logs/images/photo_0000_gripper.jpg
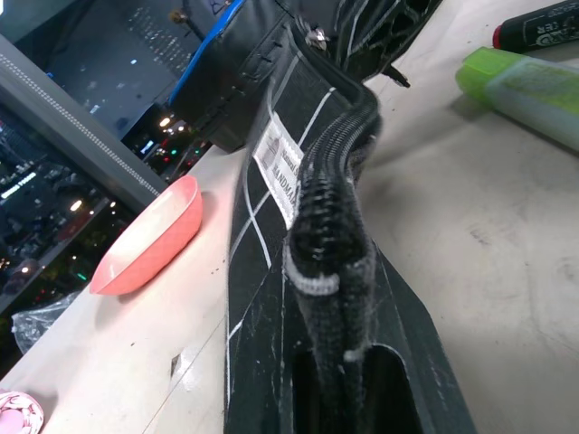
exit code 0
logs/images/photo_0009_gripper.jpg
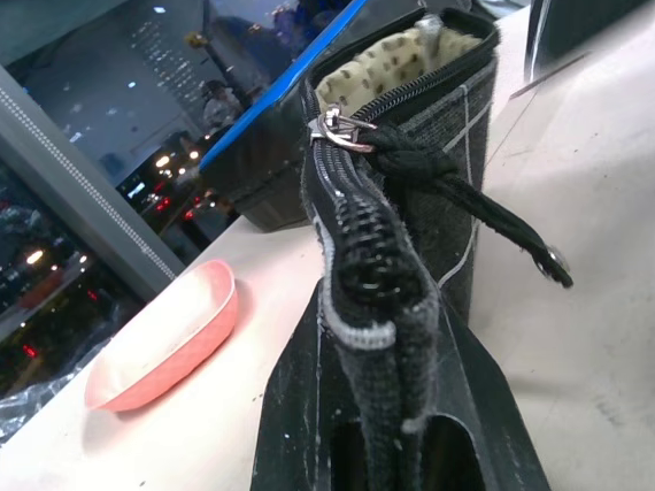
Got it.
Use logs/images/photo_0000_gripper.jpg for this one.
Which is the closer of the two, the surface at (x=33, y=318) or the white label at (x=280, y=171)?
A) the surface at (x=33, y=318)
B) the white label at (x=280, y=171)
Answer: B
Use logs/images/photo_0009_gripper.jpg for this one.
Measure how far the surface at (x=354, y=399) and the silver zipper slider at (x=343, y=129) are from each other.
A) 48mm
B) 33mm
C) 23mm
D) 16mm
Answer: A
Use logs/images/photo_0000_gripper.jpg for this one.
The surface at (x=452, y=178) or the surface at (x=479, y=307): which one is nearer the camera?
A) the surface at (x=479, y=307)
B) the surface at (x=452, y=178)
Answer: A
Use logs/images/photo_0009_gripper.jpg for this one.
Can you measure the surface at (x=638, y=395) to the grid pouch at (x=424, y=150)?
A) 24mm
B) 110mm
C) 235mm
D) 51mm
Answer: B
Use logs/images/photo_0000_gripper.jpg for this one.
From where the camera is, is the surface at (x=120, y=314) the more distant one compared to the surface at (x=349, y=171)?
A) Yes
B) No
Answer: A
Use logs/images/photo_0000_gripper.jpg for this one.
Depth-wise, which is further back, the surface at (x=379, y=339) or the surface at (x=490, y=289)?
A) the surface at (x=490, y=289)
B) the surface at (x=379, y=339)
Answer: A
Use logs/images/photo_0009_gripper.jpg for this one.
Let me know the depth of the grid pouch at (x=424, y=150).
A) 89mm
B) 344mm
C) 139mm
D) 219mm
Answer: A
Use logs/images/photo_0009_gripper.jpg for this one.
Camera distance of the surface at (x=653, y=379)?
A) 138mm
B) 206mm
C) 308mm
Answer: A
